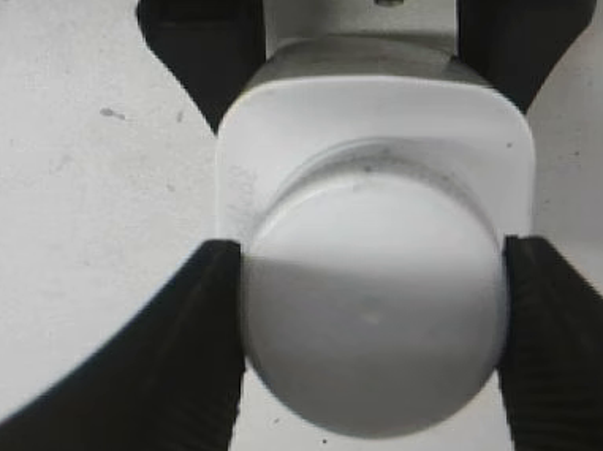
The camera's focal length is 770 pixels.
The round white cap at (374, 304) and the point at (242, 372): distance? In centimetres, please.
2.5 cm
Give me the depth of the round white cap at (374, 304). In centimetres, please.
10.8 cm
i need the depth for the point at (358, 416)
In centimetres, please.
11.2 cm
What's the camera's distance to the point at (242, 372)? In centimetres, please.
12.1 cm
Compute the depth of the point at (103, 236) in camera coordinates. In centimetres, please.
24.7 cm
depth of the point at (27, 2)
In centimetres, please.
23.5 cm
